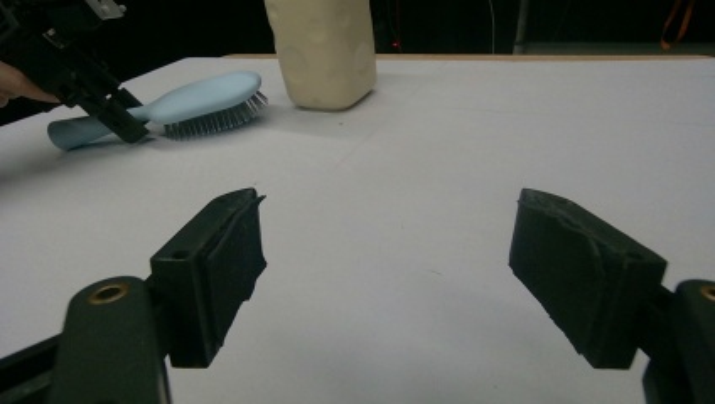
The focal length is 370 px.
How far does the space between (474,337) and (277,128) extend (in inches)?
10.84

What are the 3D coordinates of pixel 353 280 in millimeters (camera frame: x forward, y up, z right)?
(185, -40, -2)

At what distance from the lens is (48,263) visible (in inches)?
9.03

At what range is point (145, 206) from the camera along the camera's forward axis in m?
0.271

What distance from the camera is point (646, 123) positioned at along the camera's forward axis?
27.2cm

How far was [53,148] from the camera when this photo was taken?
0.393m

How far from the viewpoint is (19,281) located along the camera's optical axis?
21.7 cm

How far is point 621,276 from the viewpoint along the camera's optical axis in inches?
2.62

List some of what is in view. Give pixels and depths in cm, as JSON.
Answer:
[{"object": "cup", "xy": [322, 51], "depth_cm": 33.3}, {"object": "hairbrush", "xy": [203, 100], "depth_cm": 34.1}]

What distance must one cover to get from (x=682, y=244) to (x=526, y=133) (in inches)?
5.25

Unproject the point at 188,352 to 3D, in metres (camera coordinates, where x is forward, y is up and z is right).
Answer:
(0.069, -0.029, -0.032)

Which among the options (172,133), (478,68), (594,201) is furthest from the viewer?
(478,68)

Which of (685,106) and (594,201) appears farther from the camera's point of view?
(685,106)

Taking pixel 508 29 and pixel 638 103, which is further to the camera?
pixel 508 29

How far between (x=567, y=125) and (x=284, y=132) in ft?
0.798

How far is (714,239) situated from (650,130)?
12.0 centimetres

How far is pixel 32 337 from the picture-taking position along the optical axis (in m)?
0.181

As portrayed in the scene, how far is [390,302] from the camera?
171mm
